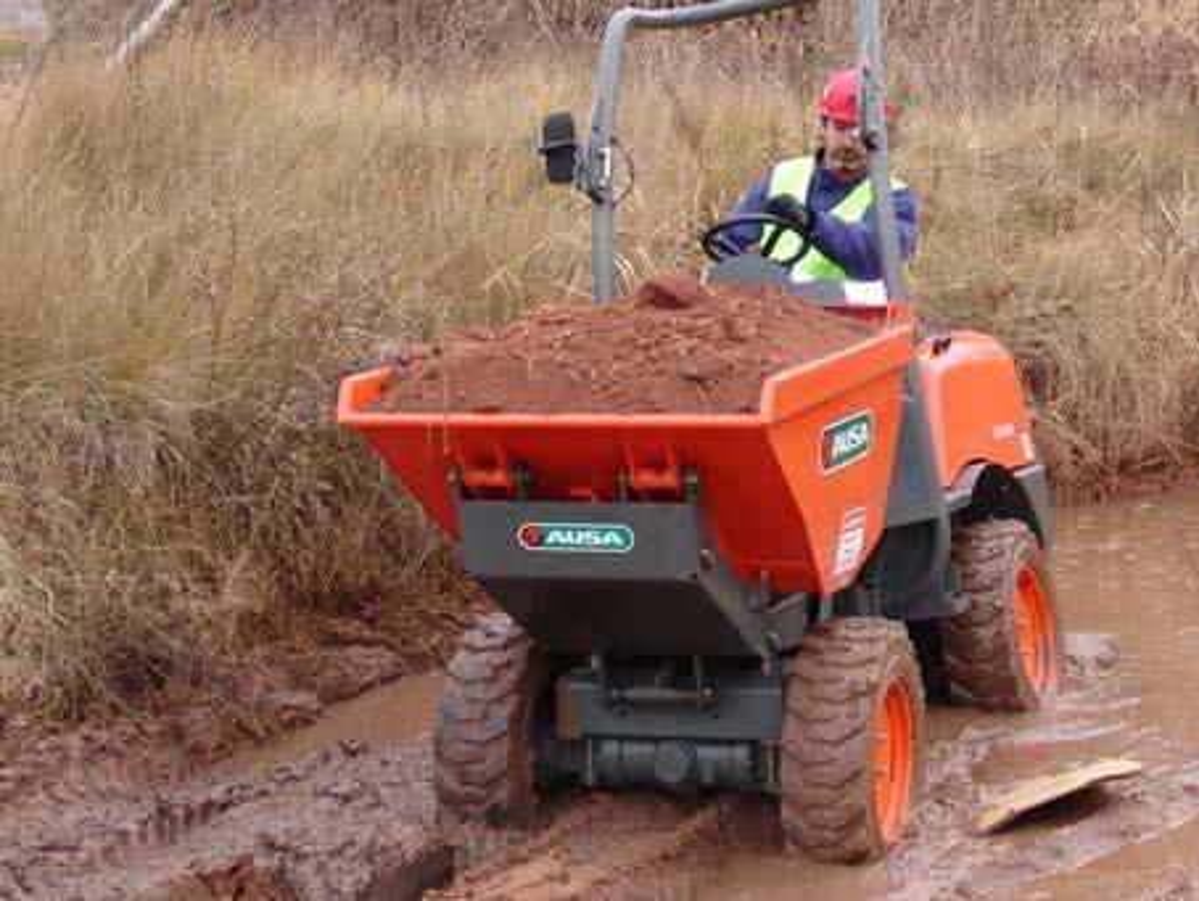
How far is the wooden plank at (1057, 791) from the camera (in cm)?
517.4
